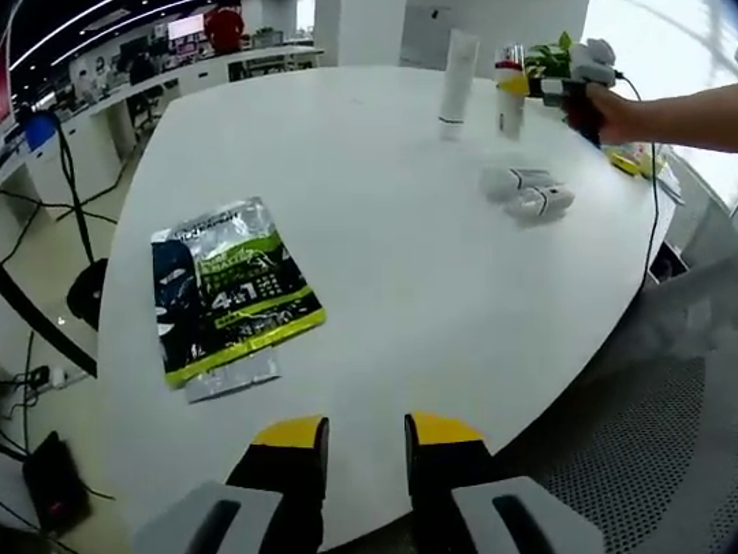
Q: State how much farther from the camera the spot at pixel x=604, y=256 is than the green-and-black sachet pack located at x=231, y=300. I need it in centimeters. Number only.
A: 8
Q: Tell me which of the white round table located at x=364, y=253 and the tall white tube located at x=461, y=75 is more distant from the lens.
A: tall white tube
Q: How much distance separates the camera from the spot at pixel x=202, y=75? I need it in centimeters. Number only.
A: 151
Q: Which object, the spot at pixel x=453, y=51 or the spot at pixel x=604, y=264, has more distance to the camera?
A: spot at pixel x=453, y=51
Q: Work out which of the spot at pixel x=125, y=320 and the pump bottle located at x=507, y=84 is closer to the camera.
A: spot at pixel x=125, y=320
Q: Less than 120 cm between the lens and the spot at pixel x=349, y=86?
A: Yes
